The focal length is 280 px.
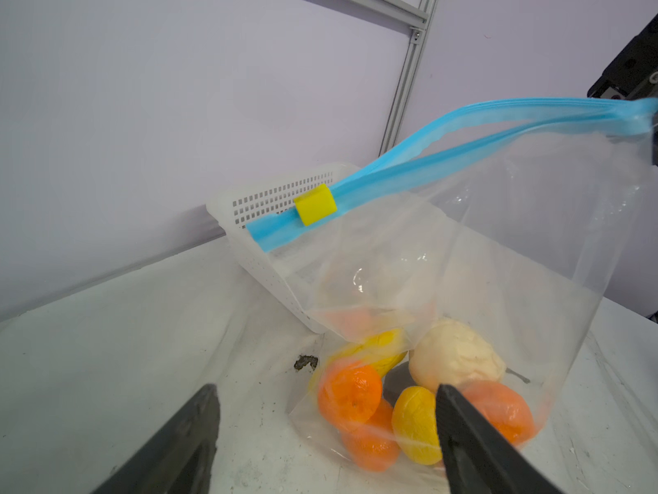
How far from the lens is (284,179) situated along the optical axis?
500 mm

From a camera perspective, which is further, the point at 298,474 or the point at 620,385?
the point at 620,385

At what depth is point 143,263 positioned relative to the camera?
17.72 inches

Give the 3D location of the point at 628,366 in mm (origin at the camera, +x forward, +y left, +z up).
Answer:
(449, -487, -181)

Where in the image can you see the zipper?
(370,178)

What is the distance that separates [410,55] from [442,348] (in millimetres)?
735

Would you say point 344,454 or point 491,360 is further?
point 344,454

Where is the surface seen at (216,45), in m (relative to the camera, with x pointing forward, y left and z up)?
(0.380, 0.154, 0.259)

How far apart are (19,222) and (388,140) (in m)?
0.80

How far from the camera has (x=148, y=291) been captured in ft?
1.29

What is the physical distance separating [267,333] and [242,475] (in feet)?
0.48

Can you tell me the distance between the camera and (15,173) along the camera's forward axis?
298 mm

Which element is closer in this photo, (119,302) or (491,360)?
(491,360)

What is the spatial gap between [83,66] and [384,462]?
0.49m

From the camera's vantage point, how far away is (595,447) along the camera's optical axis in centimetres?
33.6

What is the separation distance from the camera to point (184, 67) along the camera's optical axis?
1.194 ft

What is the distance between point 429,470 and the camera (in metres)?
0.28

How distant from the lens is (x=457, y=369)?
243mm
